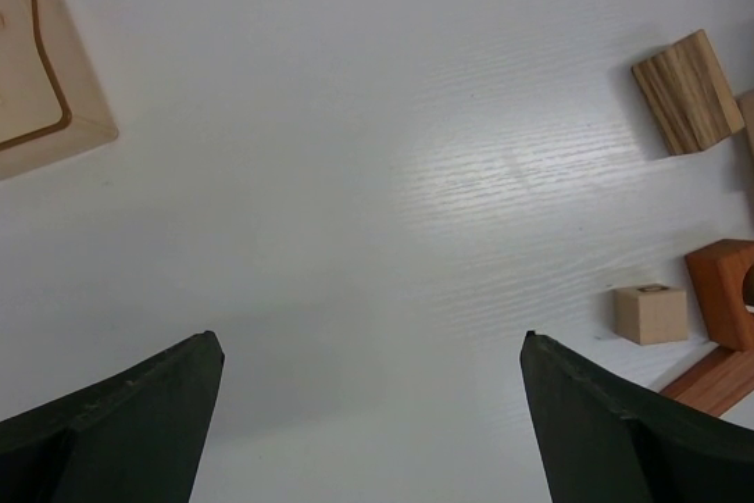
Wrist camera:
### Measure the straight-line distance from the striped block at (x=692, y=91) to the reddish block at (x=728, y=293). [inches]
4.6

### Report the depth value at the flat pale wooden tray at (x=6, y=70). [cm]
28.8

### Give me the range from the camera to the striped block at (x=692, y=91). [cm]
29.4

